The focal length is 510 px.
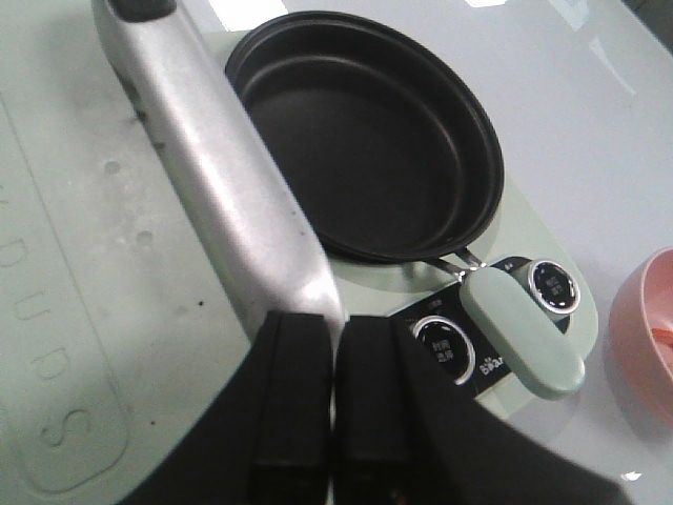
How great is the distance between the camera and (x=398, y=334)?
0.10 meters

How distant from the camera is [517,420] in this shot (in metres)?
0.31

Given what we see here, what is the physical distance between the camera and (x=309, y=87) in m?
0.30

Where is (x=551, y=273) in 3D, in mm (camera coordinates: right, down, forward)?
(111, 23, 270)

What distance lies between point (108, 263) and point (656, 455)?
0.35m

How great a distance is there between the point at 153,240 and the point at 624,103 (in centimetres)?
52.1

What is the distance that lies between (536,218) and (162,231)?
224 mm

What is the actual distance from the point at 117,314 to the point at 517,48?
47.3cm

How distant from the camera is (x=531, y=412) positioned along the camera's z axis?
31.9cm

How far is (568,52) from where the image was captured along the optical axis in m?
0.55

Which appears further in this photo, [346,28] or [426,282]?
[346,28]

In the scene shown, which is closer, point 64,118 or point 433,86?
point 64,118

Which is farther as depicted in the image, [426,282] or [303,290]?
[426,282]

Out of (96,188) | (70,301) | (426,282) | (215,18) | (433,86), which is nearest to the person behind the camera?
(70,301)

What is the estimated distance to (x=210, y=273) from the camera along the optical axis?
0.622ft

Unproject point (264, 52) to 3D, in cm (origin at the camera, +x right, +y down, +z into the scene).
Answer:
(-4.0, -9.6, 28.1)

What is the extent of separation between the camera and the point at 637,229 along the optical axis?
0.44 meters

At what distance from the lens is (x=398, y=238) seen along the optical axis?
0.875 ft

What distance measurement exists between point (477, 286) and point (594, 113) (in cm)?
36.5

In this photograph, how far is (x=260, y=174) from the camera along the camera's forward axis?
0.501 feet

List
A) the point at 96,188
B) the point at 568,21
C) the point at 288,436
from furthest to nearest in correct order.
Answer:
the point at 568,21 > the point at 96,188 > the point at 288,436

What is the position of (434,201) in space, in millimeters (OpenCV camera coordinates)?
(55, -16, 290)

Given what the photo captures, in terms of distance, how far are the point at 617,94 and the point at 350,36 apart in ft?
1.20
